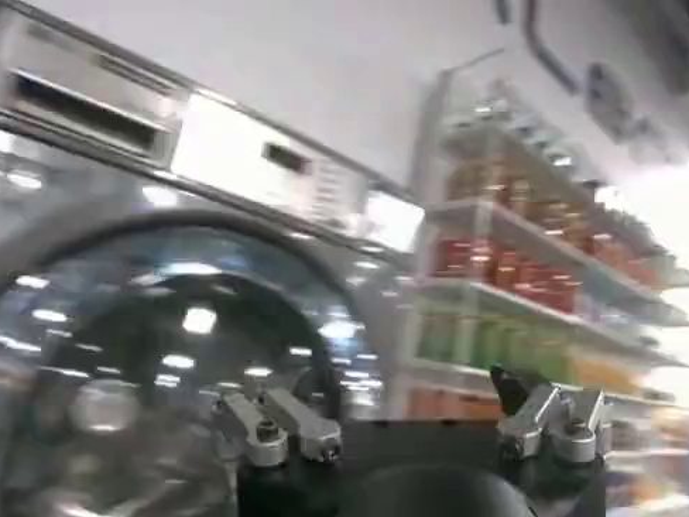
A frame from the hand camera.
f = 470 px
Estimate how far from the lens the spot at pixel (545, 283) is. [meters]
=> Roughly 2.365 meters from the viewpoint.
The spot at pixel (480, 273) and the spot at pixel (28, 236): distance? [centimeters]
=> It comes to 178.2 centimeters.
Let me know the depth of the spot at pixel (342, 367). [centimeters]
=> Estimated at 74.9 centimeters.
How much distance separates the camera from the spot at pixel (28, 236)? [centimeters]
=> Around 50.5 centimeters.
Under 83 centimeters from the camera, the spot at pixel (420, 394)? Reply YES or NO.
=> NO.
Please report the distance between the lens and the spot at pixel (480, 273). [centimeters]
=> It's 202.6 centimeters away.
